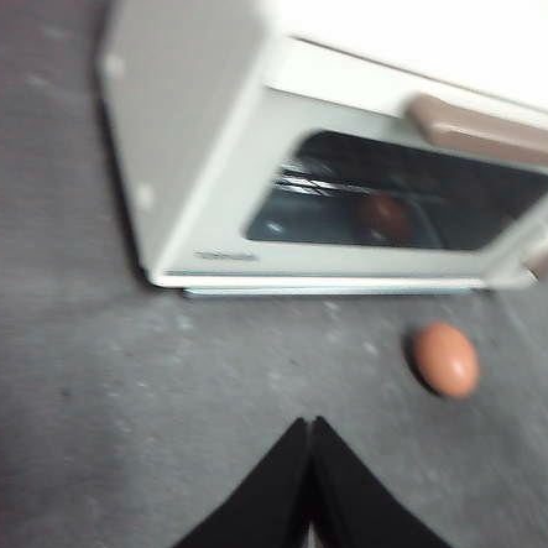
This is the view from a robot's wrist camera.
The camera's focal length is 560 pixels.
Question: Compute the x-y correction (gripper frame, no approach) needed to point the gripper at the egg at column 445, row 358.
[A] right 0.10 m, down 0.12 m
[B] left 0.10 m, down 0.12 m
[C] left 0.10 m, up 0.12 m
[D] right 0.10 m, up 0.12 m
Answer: [A]

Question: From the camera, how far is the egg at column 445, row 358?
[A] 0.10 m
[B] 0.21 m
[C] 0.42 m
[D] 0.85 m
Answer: [C]

